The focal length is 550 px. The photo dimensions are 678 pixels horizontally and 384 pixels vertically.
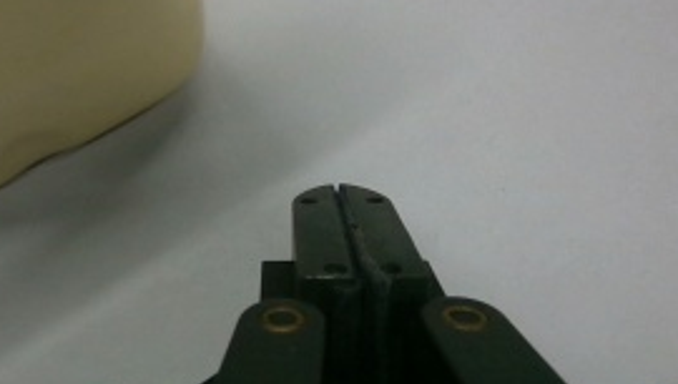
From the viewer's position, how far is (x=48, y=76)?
0.296ft

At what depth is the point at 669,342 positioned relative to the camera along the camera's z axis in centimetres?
11.5

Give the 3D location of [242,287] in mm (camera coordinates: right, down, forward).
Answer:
(-20, 20, 112)

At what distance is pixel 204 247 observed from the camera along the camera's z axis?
115mm

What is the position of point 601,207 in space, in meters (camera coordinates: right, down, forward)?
(0.059, 0.003, 0.128)

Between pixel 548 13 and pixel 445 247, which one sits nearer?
pixel 445 247

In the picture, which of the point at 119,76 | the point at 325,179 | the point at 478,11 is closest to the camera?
the point at 119,76

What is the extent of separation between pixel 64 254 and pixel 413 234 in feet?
0.247

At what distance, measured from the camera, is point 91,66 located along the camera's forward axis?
0.095 meters

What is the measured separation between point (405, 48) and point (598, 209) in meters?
0.061

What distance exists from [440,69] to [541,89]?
0.026m

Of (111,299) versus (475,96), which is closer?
(111,299)

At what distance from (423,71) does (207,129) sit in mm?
57

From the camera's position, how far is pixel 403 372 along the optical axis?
7.4cm

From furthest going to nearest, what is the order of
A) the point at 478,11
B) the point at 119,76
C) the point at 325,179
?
the point at 478,11, the point at 325,179, the point at 119,76

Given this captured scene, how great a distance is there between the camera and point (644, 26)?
15.5 cm

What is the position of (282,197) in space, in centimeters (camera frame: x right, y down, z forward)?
(-1.3, 0.1, 12.2)

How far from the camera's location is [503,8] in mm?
154

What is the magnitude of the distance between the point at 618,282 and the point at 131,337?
0.333 feet

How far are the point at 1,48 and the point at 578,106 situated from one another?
127mm

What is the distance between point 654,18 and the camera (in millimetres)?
156

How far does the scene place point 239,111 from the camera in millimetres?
131

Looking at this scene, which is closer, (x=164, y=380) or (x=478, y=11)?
(x=164, y=380)
